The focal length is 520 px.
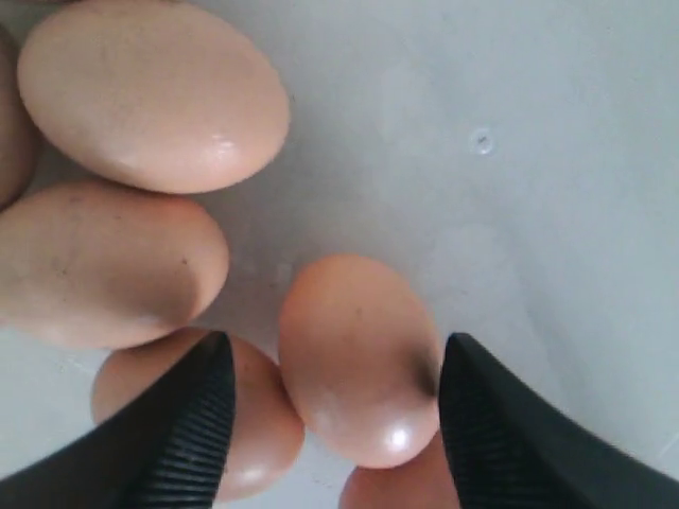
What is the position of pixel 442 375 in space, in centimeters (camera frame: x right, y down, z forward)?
(2.3, 3.1, 11.4)

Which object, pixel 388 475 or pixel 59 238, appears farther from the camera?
pixel 388 475

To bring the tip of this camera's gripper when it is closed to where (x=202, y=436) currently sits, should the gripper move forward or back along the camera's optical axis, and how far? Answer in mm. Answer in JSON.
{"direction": "back", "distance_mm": 24}

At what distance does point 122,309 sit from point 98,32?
5.5 centimetres

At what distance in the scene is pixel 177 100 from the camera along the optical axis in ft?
0.33

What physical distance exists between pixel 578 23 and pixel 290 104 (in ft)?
0.26

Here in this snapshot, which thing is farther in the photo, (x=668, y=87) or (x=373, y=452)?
(x=668, y=87)

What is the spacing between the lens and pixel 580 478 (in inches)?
2.61

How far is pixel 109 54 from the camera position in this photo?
10.0cm

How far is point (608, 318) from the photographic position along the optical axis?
0.535ft

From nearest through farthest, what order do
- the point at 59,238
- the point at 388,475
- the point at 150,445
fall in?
1. the point at 150,445
2. the point at 59,238
3. the point at 388,475

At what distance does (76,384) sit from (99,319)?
0.07m

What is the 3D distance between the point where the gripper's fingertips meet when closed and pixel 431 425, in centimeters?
2.7

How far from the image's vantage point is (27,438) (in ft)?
0.56

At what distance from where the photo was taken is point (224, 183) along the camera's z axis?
0.12m

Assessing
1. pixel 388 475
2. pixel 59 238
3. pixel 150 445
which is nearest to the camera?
pixel 150 445

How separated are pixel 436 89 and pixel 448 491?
0.10 metres

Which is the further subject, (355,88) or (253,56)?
(355,88)

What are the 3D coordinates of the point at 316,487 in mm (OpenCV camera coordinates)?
(-7, 86, 177)

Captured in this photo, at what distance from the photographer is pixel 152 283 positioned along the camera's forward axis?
110mm

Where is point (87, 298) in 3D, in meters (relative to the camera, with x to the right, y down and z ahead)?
(-0.050, 0.013, 0.106)

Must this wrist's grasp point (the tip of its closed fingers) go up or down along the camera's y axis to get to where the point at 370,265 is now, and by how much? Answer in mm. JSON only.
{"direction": "up", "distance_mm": 23}

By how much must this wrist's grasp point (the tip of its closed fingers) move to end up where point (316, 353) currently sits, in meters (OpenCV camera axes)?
(-0.004, -0.004, 0.001)

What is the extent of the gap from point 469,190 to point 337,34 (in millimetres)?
57

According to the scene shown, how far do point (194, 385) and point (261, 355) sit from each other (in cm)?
4.3

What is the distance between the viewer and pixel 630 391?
6.69 inches

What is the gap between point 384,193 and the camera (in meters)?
0.15
